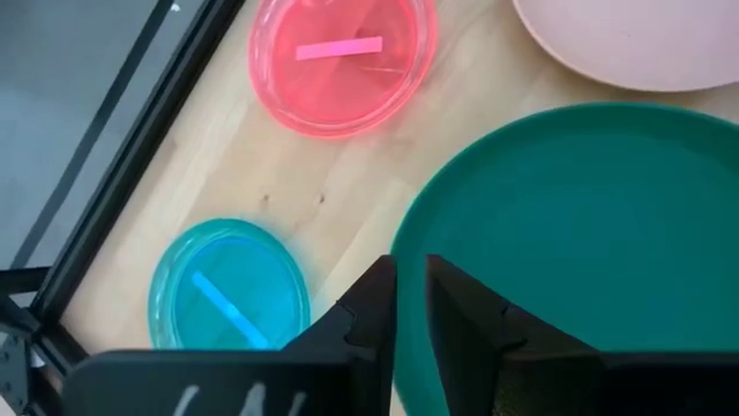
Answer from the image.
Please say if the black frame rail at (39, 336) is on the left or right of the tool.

left

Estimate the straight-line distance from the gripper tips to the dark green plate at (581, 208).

187 millimetres

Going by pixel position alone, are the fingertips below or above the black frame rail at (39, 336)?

above

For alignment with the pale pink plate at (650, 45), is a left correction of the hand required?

no

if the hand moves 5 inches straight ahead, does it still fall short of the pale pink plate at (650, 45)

yes

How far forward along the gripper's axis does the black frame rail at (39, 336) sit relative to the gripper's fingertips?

195 millimetres

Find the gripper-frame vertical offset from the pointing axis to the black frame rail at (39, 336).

down 178 millimetres

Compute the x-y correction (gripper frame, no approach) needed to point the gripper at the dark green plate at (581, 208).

right 127 millimetres, down 26 millimetres

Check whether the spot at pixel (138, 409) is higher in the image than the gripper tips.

no

